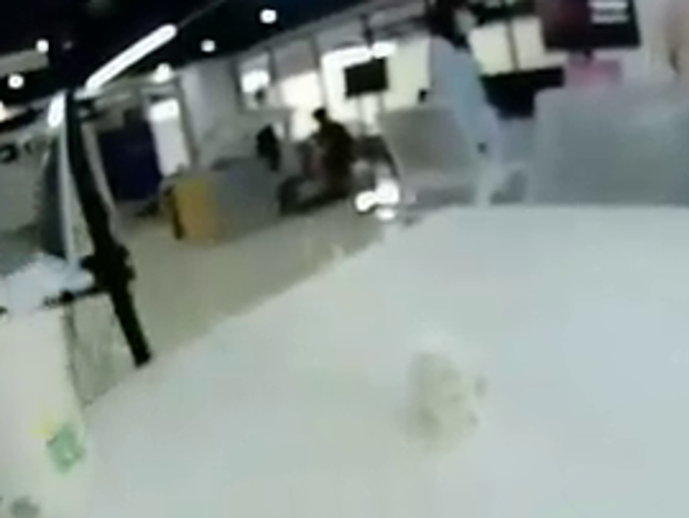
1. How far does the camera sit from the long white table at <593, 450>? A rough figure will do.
368 millimeters.
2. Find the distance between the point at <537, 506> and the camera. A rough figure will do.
328 millimeters.
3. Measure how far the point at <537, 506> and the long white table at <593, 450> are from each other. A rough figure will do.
75 millimeters.
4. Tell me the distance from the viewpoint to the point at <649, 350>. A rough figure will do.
483 millimeters.
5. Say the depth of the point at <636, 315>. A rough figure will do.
562 millimeters.
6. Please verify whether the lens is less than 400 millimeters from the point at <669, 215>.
No.
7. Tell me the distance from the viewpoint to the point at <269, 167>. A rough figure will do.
5458 millimeters.
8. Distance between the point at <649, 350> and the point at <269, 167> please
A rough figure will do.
5193 millimeters.
